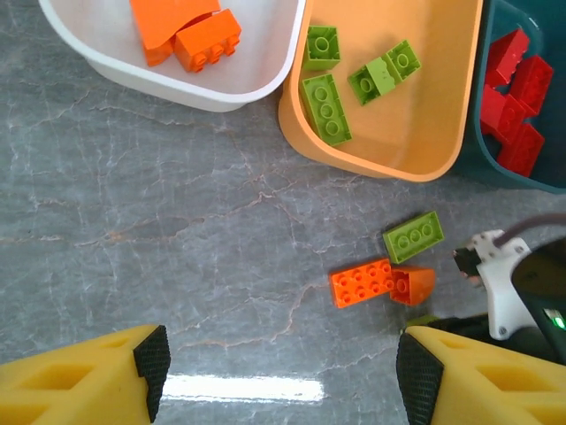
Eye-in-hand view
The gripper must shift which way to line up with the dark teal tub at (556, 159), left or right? Right
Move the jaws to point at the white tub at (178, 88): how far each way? Left 6.8 centimeters and up 4.7 centimeters
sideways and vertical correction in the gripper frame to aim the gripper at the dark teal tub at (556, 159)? Right 30.4 centimeters and down 4.1 centimeters
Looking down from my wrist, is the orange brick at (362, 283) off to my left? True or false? False
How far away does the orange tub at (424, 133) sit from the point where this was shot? 33.9 centimeters
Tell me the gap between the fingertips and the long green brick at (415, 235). 29.3 centimeters
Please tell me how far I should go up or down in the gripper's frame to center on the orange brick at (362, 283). Down 13.0 centimeters
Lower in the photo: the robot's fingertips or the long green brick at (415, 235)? The robot's fingertips
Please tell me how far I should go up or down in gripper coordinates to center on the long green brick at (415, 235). Down 10.2 centimeters
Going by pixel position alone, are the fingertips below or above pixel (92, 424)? Above
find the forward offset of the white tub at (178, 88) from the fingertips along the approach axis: 16.5 centimeters
